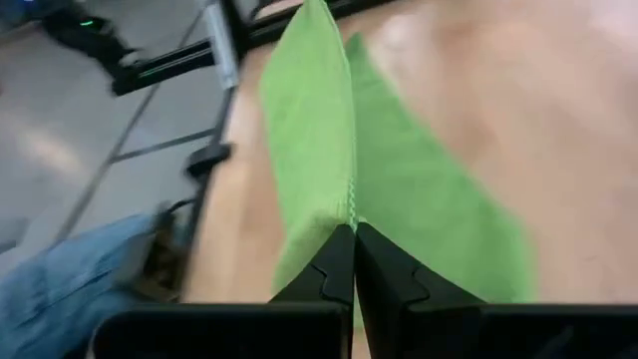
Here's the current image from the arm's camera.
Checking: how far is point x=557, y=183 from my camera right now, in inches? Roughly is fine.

9 inches

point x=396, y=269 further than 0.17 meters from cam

nope

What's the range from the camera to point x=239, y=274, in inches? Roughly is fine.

10 inches

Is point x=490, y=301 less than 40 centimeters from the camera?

yep

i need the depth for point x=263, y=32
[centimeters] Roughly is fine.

54 centimeters

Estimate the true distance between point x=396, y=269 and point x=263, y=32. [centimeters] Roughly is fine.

55 centimeters

